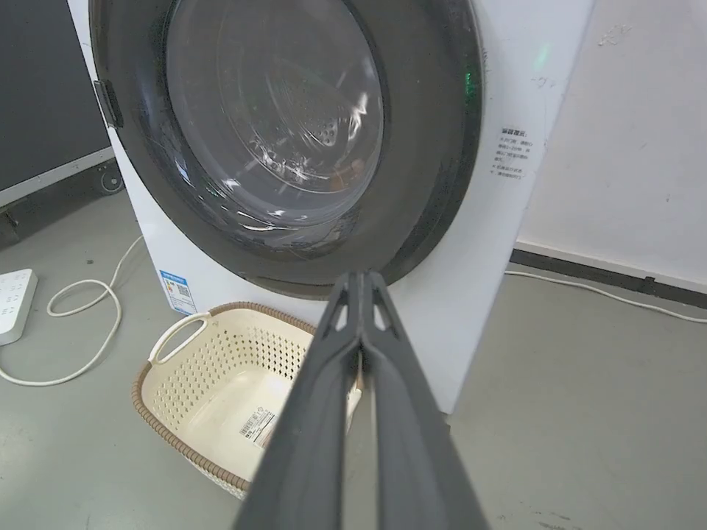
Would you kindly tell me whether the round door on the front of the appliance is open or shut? The round door is shut.
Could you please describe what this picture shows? A gripper points towards a white front-loading washing machine with a dark round door, with a cream plastic basket on the grey floor in front of it and a white cable to the left.
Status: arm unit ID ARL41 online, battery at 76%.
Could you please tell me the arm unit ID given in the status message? ARL41
Check whether pixel x=375, y=235 lies at a greater depth than pixel x=518, y=439. No.
Depth to the point located at x=430, y=146, please. Use a full sentence. Seen from the camera, the point located at x=430, y=146 lies at a depth of 33.0 cm.
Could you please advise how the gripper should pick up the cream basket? Grasp it by its handle or rim.
